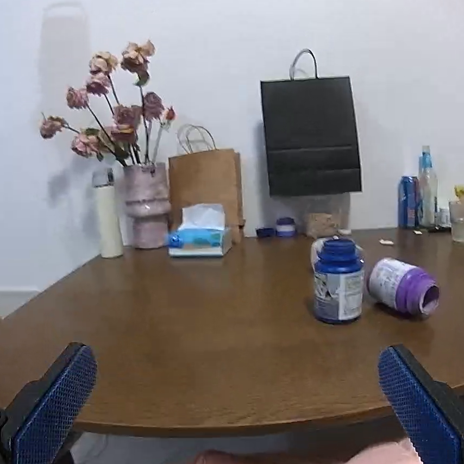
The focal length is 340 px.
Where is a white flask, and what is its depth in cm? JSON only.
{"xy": [108, 215], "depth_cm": 82.8}
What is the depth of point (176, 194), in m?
0.95
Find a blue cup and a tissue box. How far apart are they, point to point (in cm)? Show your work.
Blue cup: pixel (338, 280), depth ≈ 38.5 cm
Tissue box: pixel (199, 237), depth ≈ 77.5 cm
Offset across the image ≈ 21.6 cm
Depth offset = 77.5 - 38.5 = 39.0 cm
Distance = √(offset across the image² + depth offset²) = √(21.6² + 39.0²) = 44.6 cm
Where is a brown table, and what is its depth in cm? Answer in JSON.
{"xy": [185, 315], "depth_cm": 46.4}
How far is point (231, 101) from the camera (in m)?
0.92
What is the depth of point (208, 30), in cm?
87.0
